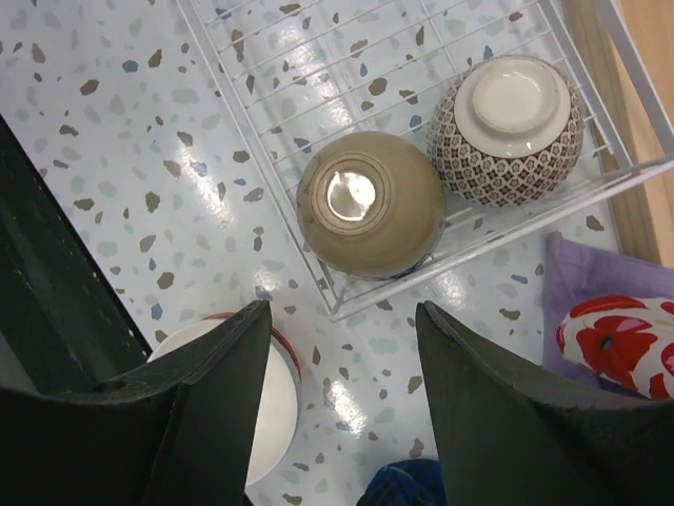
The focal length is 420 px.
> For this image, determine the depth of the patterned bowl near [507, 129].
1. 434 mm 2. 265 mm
2
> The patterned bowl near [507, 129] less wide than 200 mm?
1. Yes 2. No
1
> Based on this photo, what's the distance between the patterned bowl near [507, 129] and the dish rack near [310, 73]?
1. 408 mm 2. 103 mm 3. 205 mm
3
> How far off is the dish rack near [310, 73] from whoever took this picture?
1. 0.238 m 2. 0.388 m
2
